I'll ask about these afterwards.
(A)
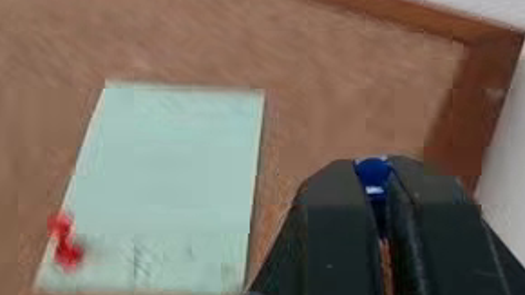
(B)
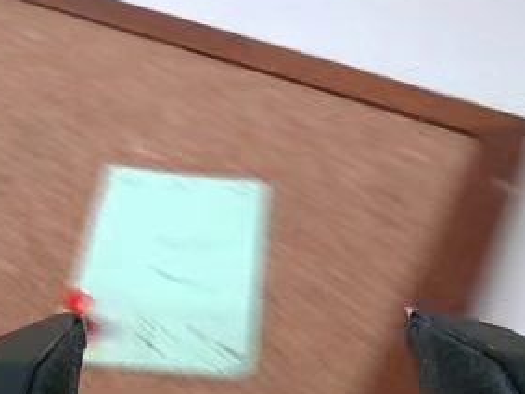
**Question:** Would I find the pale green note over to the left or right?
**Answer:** left

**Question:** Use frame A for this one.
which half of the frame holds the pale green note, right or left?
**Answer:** left

